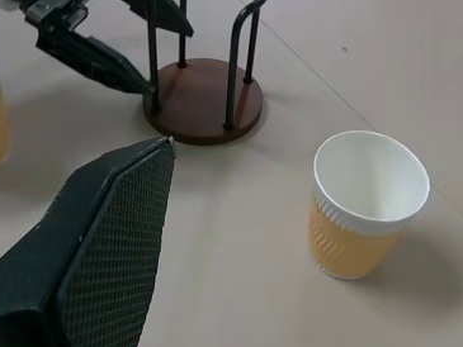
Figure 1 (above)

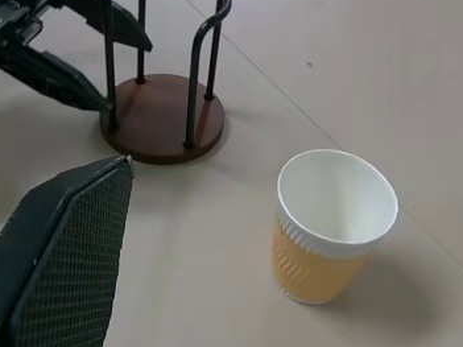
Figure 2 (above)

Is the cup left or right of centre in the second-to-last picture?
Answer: Right.
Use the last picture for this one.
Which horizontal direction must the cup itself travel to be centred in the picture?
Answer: Left.
